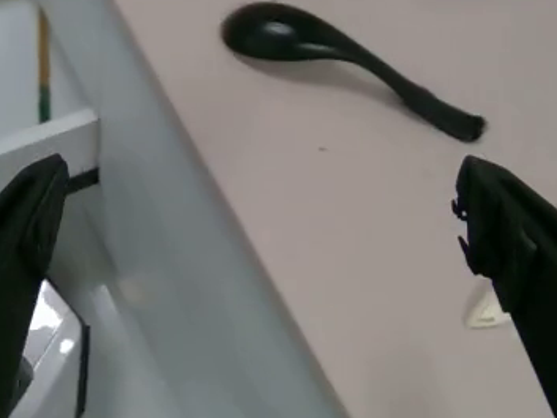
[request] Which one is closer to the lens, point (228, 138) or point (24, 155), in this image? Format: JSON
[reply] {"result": "point (228, 138)"}
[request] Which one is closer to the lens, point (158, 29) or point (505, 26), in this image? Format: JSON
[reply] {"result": "point (158, 29)"}
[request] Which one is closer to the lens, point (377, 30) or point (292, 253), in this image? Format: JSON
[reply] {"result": "point (292, 253)"}
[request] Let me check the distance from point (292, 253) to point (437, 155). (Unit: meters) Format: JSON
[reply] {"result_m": 0.107}
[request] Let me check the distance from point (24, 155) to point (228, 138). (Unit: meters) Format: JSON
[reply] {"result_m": 0.360}
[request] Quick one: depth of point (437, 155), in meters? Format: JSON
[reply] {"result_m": 0.294}
